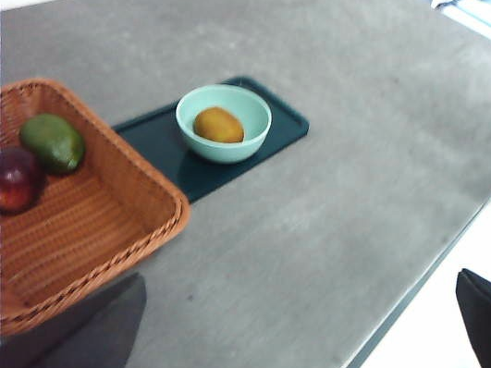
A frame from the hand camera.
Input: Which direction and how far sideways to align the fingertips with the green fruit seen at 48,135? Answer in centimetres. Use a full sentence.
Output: With respect to the gripper tips, the lateral displacement of the green fruit seen at 48,135 is 27.7 centimetres to the left.
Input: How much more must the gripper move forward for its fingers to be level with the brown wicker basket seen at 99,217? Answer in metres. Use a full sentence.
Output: Only counting the approach direction, the brown wicker basket seen at 99,217 is forward of the fingertip plane by 0.314 metres.
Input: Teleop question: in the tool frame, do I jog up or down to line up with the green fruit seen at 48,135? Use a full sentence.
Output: For pointing at the green fruit seen at 48,135, the required vertical shift in the gripper frame is down.
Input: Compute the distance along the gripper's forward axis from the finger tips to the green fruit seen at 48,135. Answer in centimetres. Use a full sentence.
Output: Along the tool axis, the green fruit seen at 48,135 sits beyond the tool tip by 34.1 centimetres.
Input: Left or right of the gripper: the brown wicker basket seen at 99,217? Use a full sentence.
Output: The side of the gripper that the brown wicker basket seen at 99,217 is on is the left.
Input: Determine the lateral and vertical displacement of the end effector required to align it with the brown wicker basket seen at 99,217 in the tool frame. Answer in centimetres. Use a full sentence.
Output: In the gripper's own frame, pointing the fingers straight at the brown wicker basket seen at 99,217 calls for a shift of 22.4 centimetres to the left and 12.8 centimetres down.
